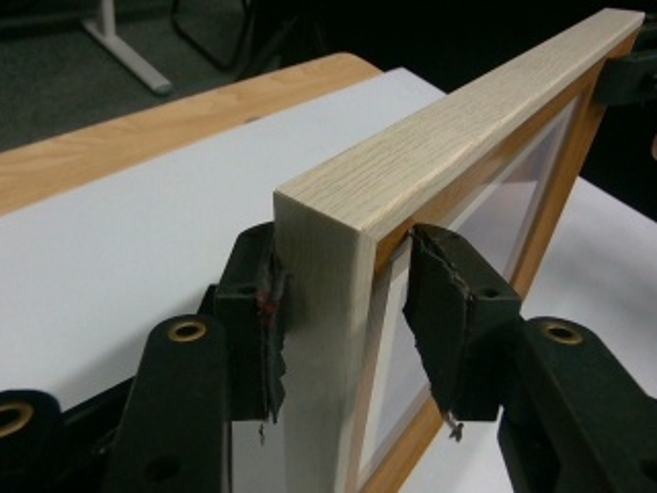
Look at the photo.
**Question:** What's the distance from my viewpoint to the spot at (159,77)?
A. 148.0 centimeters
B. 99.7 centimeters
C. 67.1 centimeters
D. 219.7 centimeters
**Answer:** A

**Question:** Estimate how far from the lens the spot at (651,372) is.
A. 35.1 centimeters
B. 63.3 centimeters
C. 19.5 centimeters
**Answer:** A

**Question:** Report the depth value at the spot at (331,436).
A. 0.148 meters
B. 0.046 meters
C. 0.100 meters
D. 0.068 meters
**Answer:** C

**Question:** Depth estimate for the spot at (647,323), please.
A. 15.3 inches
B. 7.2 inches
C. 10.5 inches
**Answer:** A

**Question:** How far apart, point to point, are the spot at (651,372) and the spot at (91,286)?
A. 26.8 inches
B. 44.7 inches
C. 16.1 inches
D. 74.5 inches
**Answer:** C

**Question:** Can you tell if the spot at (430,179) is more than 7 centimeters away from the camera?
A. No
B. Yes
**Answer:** B

